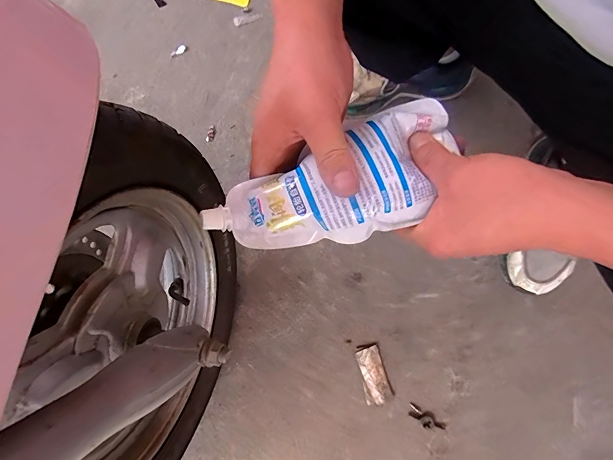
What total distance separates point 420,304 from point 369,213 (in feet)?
1.046

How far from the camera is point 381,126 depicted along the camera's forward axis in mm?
257

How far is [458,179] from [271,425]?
15.78 inches

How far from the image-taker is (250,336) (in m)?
0.497

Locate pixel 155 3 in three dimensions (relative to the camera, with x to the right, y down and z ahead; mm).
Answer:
(-261, -392, 619)

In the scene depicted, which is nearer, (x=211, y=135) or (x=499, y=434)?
(x=499, y=434)

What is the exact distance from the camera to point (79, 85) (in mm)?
208

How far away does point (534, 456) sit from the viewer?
18.10 inches

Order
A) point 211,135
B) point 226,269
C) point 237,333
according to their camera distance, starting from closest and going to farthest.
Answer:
point 226,269 → point 237,333 → point 211,135

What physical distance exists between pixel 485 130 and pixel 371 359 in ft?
1.391

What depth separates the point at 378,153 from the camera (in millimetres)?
245

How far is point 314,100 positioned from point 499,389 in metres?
0.476

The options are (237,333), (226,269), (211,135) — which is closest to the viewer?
(226,269)

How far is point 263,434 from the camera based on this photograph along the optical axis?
463mm

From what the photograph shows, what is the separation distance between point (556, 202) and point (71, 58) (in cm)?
27.9

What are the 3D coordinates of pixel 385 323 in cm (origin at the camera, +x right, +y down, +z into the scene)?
(11.2, 13.2, 50.5)

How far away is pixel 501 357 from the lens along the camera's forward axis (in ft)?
1.628

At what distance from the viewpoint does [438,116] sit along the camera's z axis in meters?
0.267

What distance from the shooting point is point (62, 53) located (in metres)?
0.193

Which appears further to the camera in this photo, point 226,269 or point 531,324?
point 531,324

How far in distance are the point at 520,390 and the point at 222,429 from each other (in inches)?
15.86

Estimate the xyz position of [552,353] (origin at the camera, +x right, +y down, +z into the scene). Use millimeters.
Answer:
(343, 173, 500)
